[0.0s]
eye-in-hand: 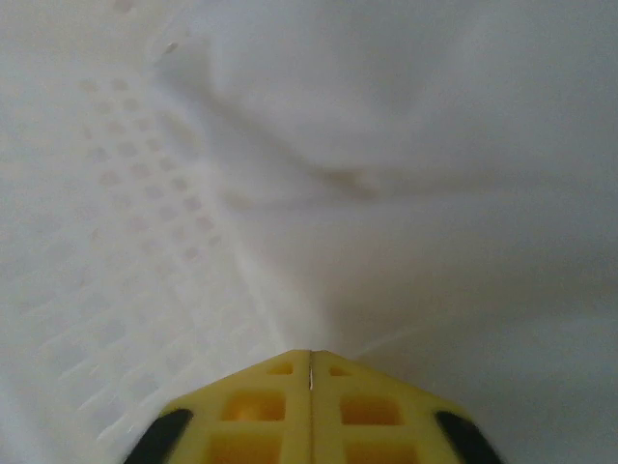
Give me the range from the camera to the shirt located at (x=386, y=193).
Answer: approximately 0.157 m
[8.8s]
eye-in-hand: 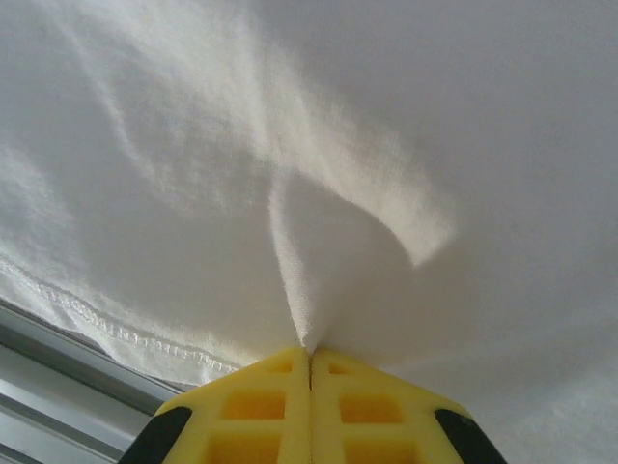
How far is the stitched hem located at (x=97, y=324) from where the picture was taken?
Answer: approximately 0.113 m
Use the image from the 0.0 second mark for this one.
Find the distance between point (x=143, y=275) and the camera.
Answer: approximately 0.136 m
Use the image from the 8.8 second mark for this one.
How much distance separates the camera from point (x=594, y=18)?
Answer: approximately 0.063 m
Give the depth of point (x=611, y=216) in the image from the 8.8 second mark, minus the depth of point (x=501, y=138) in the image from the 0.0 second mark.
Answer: -0.063 m
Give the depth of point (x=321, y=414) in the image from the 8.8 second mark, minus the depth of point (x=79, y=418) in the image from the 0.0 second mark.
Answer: -0.041 m
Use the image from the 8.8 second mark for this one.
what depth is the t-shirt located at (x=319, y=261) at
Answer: approximately 0.090 m
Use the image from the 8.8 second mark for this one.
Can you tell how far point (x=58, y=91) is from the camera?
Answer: approximately 0.087 m
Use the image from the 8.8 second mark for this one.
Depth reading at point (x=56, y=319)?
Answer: approximately 0.115 m
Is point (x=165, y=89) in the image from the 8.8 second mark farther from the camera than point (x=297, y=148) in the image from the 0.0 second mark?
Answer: no
